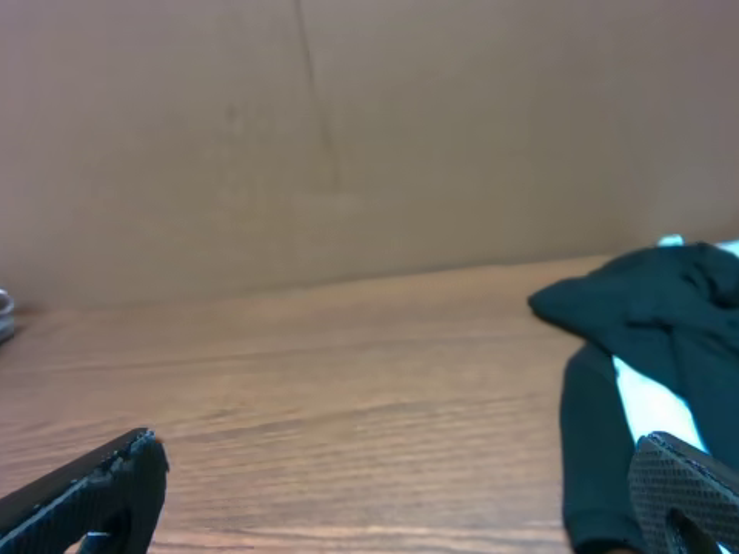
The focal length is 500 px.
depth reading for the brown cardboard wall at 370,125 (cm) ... 56.3
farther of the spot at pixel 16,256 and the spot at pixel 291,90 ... spot at pixel 16,256
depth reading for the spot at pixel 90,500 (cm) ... 7.5
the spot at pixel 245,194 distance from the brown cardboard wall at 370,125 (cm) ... 17.9
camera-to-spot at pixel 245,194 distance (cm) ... 62.3
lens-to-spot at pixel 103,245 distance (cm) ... 68.5
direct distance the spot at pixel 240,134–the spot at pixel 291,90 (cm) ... 8.2
